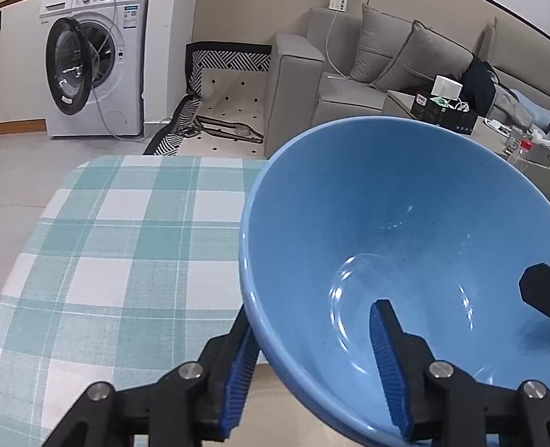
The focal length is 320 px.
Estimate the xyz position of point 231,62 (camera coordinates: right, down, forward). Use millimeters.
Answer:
(-300, -1001, 1818)

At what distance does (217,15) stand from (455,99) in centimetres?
146.4

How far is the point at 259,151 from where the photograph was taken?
5.156 ft

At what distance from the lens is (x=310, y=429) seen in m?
0.230

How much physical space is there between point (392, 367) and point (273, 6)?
2.027 meters

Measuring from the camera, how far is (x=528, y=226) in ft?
0.455

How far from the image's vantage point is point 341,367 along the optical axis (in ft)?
0.463

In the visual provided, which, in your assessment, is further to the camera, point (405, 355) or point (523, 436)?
point (405, 355)

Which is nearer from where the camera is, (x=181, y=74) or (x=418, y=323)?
(x=418, y=323)

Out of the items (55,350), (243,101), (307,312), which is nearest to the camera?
(307,312)

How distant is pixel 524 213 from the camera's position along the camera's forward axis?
14.1 cm

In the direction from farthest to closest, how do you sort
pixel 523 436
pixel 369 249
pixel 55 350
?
pixel 55 350
pixel 369 249
pixel 523 436

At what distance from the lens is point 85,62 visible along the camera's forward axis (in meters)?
1.059

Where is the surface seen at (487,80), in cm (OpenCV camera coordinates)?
(108.2, -76.4, 128.4)

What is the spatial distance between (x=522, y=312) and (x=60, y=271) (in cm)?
45.0

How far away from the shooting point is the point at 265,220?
12.5cm

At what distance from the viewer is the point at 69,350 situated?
0.260 meters

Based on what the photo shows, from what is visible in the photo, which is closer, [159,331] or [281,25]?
[159,331]

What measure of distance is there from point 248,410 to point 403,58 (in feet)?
5.313

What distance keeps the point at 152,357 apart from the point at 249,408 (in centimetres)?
10.7

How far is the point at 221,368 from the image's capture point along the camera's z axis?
81 mm

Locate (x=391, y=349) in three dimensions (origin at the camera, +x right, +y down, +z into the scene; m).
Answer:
(0.033, 0.038, 0.085)

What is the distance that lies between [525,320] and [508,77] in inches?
96.31
